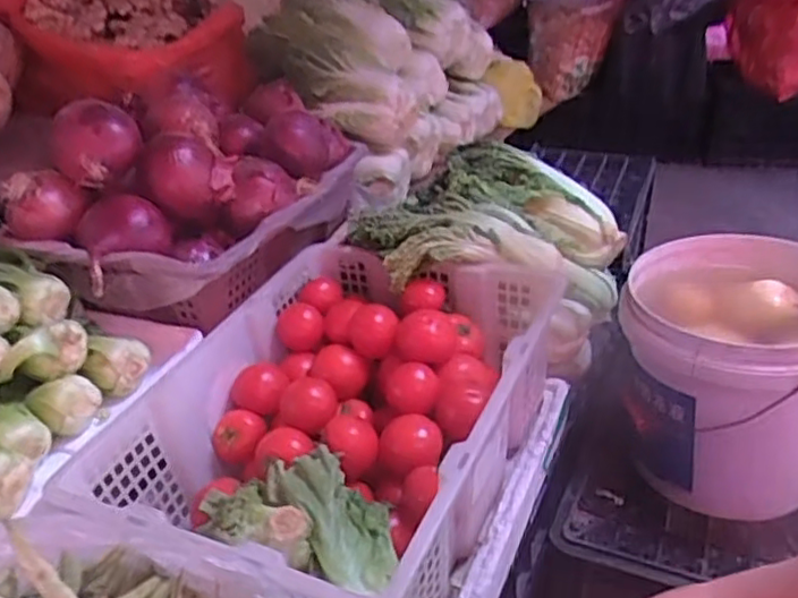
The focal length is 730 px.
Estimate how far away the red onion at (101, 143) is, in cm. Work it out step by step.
Endpoints: (50, 143), (142, 143)
Actual size: about 11.4 cm
Size in the image = 142 - 50 = 92 px
Distance = focal length * actual size / size in the image = 730 * 11.4 / 92 = 90.5 cm
